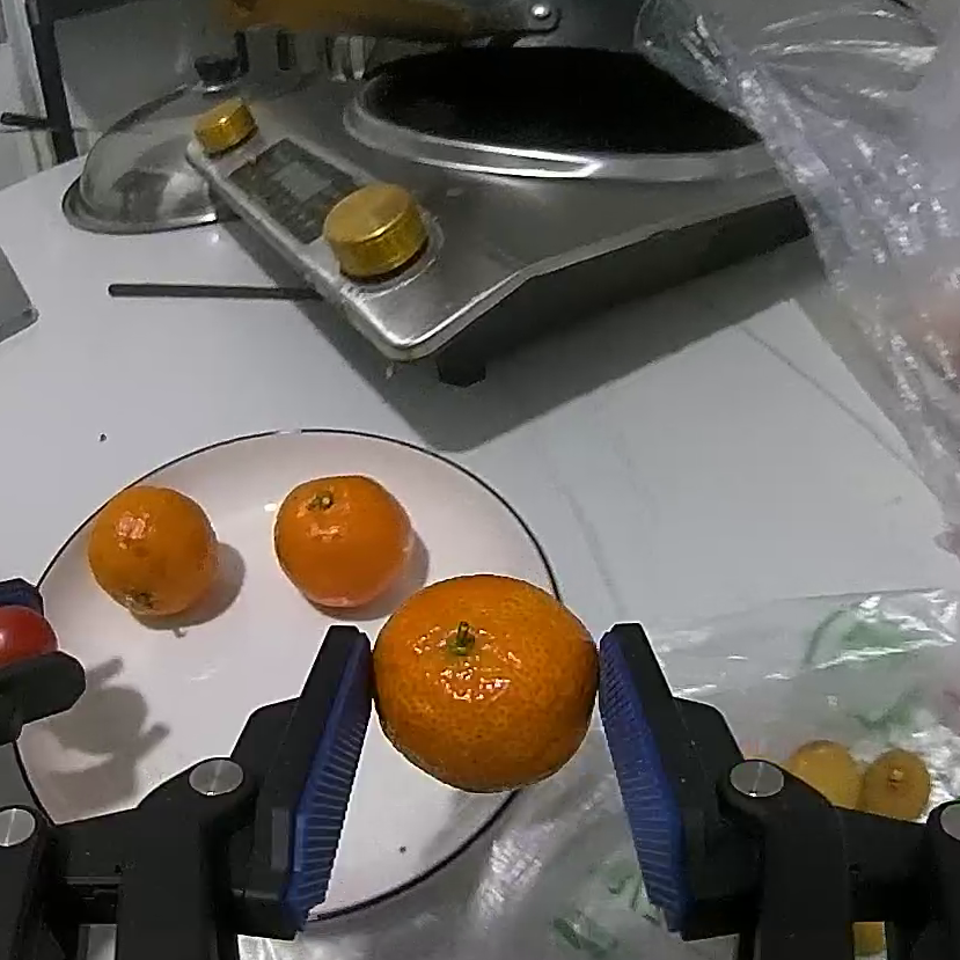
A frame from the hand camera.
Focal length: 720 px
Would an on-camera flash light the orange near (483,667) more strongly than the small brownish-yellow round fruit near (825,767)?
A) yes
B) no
A)
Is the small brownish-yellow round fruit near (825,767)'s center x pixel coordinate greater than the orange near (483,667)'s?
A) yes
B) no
A)
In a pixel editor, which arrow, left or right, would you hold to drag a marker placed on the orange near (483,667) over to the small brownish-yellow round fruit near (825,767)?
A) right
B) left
A)
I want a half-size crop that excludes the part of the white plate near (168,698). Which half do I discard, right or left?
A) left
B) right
A)
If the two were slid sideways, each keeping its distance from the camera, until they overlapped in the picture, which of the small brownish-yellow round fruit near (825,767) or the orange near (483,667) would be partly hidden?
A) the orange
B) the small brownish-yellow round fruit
B)
